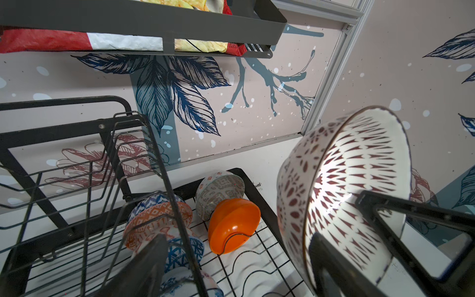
Looking at the orange-white patterned bowl at x=137, y=234 and the white lattice bowl at x=350, y=157, the one lying closer to the gripper's fingertips is the white lattice bowl.
Comparing the plain orange bowl at x=235, y=220 with the blue-white floral bowl at x=177, y=286, the object farther away from the gripper's fingertips is the plain orange bowl.
